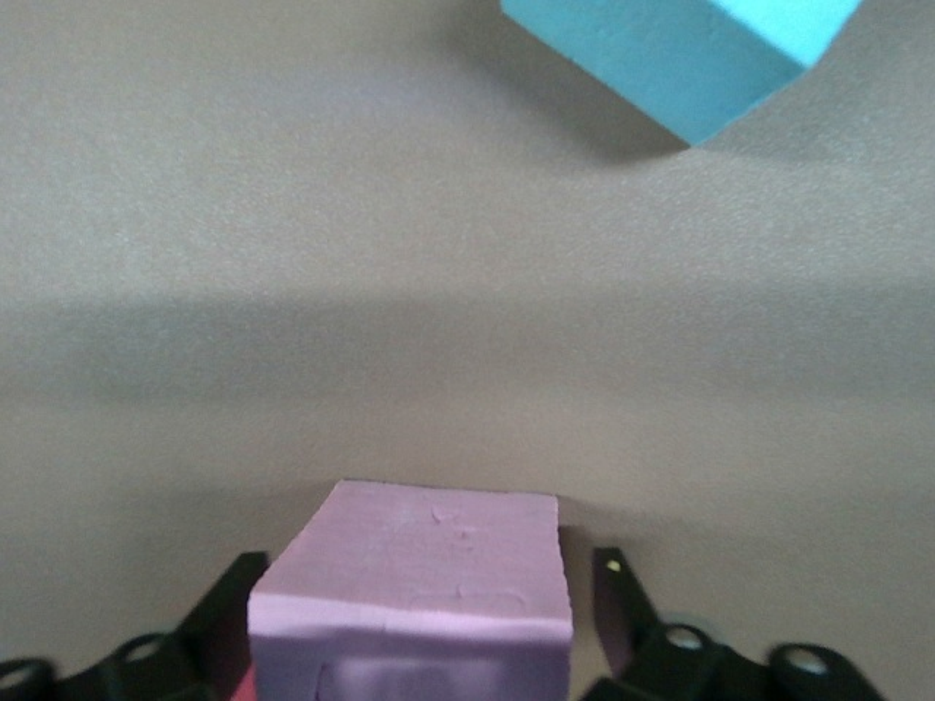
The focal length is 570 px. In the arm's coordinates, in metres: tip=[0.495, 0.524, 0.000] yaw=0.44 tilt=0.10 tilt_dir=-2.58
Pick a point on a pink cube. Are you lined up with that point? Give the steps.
Pink cube: at (415, 584)
Where the gripper would land: (434, 555)
Error right in the image: about 0.005 m (measured in the arm's xy plane; from this camera angle, the point appears left of the landing spot)
Error up in the image: about 0.022 m (measured in the arm's xy plane; from this camera angle, the point appears below the landing spot)
Image right, in the arm's axes = (cos(yaw), sin(yaw)) = (cos(0.44), sin(0.44)) = (0.905, 0.426)
Image up, in the arm's axes = (-sin(yaw), cos(yaw)) = (-0.426, 0.905)
Move = error right * image right + error up * image up = 0.005 * (0.905, 0.426) + 0.022 * (-0.426, 0.905) = (-0.005, 0.022) m
New position = tip + move = (0.495, 0.524) + (-0.005, 0.022) = (0.490, 0.546) m
Length of the move = sqrt((-0.005)^2 + 0.022^2) = 0.023 m
Lined up (within 0.02 m)? 0.023 >= 0.02, so no
